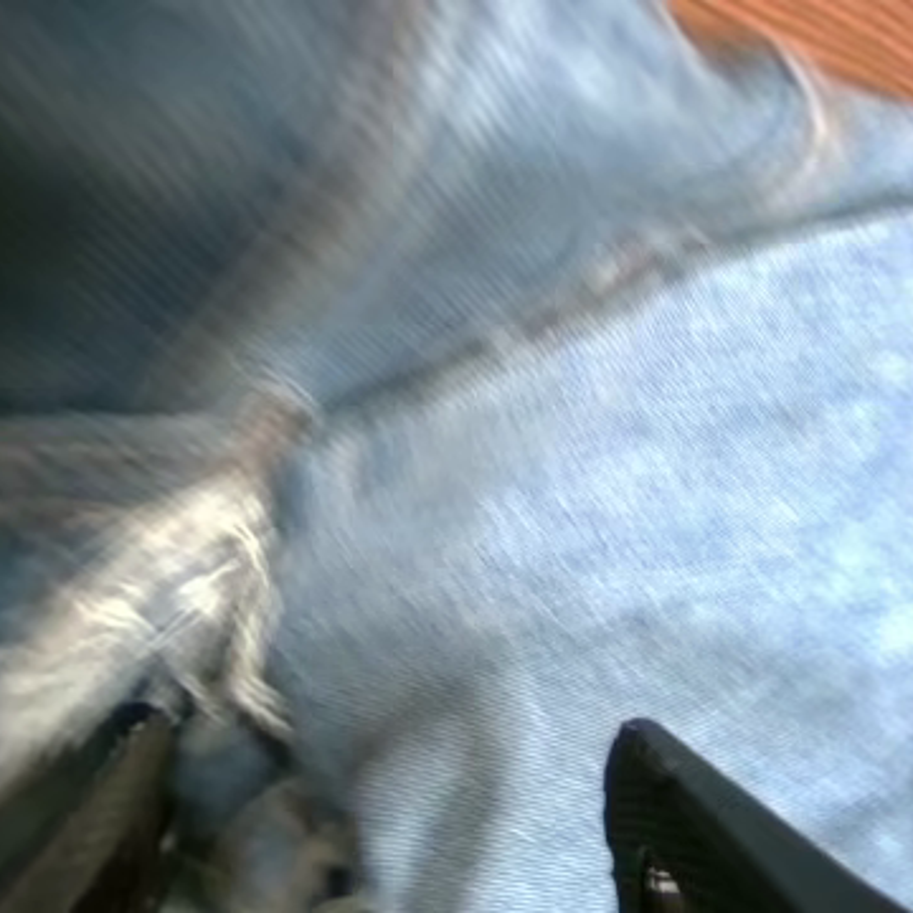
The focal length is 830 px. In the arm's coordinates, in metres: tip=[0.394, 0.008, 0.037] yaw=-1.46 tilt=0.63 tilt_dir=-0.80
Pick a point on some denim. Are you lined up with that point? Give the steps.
Denim: at (729, 343)
Going straight down, the gripper lands at: (244, 639)
Gap right in the image ≈ 0.118 m
Gap up in the image ≈ 0.052 m
Image right, in the arm's axes = (cos(yaw), sin(yaw)) = (cos(-1.46), sin(-1.46)) = (0.111, -0.994)
Image up, in the arm's axes = (-sin(yaw), cos(yaw)) = (0.994, 0.111)
Move = gap right × image right + gap up × image up = 0.118 × (0.111, -0.994) + 0.052 × (0.994, 0.111) = (0.065, -0.112) m
Target = tip + move = (0.394, 0.008) + (0.065, -0.112) = (0.459, -0.104) m
Length of the move = √(0.065² + (-0.112)²) = 0.129 m
Lined up (within 0.02 m)? 0.129 ≥ 0.02, so no
